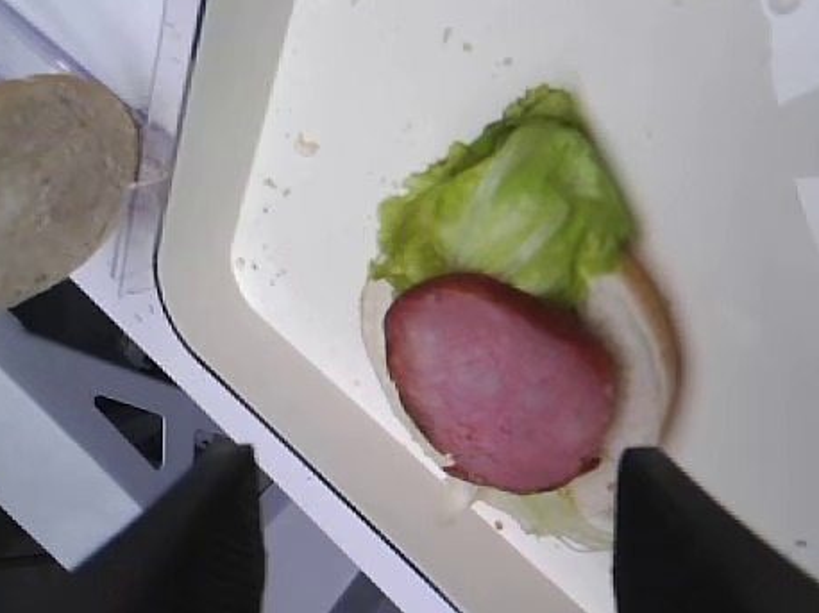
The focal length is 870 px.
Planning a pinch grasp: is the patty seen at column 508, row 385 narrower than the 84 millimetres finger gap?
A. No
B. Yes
B
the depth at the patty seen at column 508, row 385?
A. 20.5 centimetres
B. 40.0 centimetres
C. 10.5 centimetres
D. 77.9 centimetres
A
